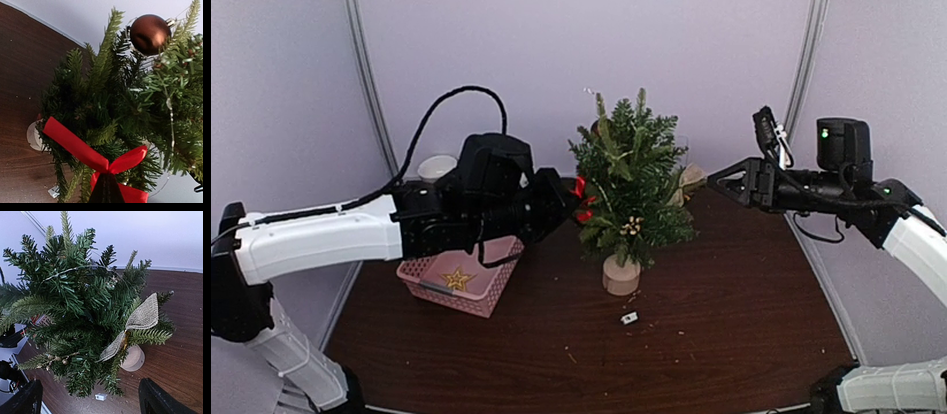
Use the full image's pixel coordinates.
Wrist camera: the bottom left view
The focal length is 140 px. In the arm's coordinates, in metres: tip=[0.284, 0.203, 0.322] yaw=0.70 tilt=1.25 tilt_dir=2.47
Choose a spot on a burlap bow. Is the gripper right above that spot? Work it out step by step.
Burlap bow: pixel (139, 323)
Where the gripper would land: (156, 405)
Gap right in the picture ≈ 0.039 m (measured in the arm's xy plane; from this camera angle, the point appears left of the landing spot)
Gap up in the picture ≈ 0.074 m
Picture right, in the arm's axes = (cos(yaw), sin(yaw)) = (cos(0.70), sin(0.70)) = (0.765, 0.644)
Picture up, in the arm's axes = (-sin(yaw), cos(yaw)) = (-0.644, 0.765)
Move = gap right × picture right + gap up × picture up = 0.039 × (0.765, 0.644) + 0.074 × (-0.644, 0.765) = (-0.018, 0.082) m
Goal = tip + move = (0.284, 0.203) + (-0.018, 0.082) = (0.266, 0.285) m
Distance to move = √((-0.018)² + 0.082²) = 0.084 m
Lined up (within 0.02 m)? 0.084 ≥ 0.02, so no
